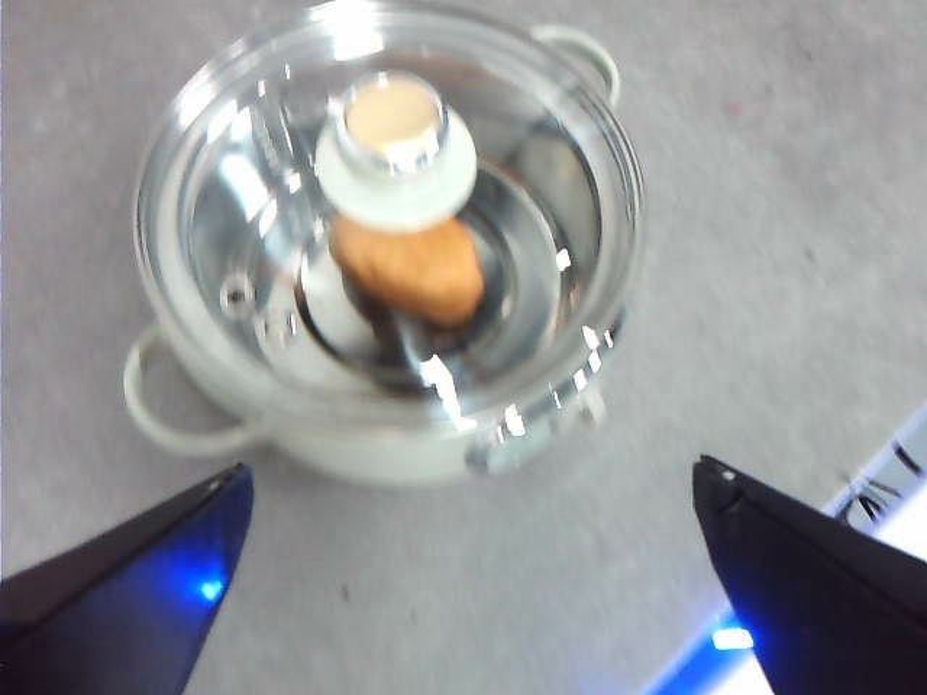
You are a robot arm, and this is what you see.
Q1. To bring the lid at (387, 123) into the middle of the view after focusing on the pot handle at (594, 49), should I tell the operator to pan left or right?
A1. left

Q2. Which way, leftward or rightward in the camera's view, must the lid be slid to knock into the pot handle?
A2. rightward

